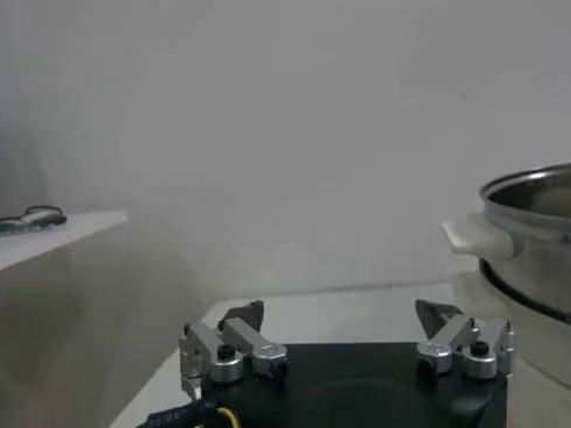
Prompt: Could you tell me how far apart the surface at [562, 311] and the surface at [263, 90] really are?
Response: 0.555 metres

Prompt: As seen in the photo, which lies farther from the camera: the surface at [522, 336] or the surface at [454, 20]?
Response: The surface at [454, 20]

Prompt: Need depth of the surface at [366, 136] from the camera.
Response: 0.648 metres

Prompt: what depth is the surface at [249, 242] at
Response: 0.735 metres

Prompt: The surface at [562, 311] or the surface at [263, 90], which one's closer?
Response: The surface at [562, 311]

